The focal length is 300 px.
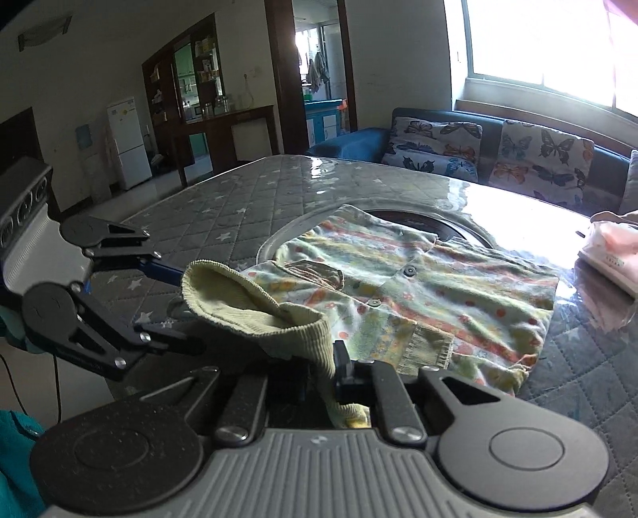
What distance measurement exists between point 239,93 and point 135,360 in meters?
3.384

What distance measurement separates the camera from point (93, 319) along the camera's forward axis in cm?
15.3

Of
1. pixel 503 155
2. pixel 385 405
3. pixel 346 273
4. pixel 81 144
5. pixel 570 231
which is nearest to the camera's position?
pixel 385 405

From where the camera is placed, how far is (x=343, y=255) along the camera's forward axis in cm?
36.9

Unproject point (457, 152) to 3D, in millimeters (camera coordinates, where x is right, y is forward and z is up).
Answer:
(855, 1580, 758)

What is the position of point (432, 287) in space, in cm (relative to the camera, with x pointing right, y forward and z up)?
(12.0, 30.0, -1.4)

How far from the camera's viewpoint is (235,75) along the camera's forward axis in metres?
2.642

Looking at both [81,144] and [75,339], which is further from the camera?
[81,144]

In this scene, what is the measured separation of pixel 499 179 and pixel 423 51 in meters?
1.047

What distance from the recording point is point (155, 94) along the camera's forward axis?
12.318 feet

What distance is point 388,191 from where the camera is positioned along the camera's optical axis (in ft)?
1.766

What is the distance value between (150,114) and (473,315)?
5578 mm

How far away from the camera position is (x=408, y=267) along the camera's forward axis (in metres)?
0.325

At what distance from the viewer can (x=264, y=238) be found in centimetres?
42.7

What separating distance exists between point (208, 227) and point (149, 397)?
462 millimetres

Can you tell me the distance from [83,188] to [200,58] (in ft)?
8.785

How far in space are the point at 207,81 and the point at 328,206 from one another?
3770 millimetres

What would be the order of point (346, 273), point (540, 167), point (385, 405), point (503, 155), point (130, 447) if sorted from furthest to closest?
1. point (503, 155)
2. point (540, 167)
3. point (346, 273)
4. point (385, 405)
5. point (130, 447)

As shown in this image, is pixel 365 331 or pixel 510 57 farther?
pixel 510 57

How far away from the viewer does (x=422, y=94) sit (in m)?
1.734

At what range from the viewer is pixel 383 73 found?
1802 millimetres

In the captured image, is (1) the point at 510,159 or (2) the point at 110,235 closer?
(2) the point at 110,235

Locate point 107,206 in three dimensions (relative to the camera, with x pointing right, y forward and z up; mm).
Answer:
(-3011, 3339, 969)
